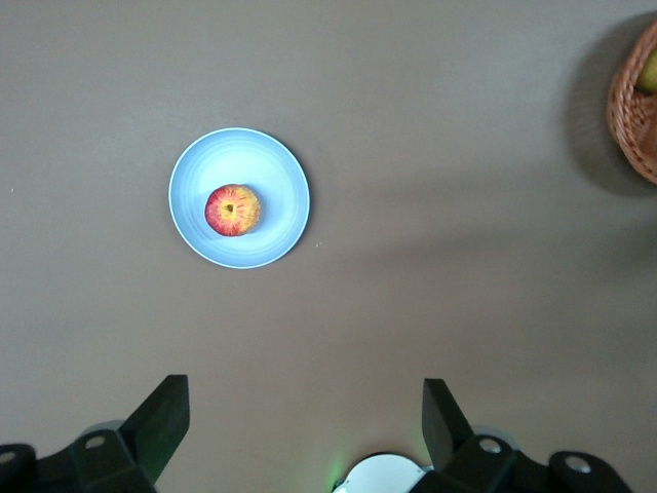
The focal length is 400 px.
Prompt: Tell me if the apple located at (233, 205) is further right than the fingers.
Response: No.

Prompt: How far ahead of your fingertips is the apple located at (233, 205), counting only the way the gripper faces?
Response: 0.367 meters.

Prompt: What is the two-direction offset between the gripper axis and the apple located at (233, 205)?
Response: Left 0.119 meters, up 0.089 meters.

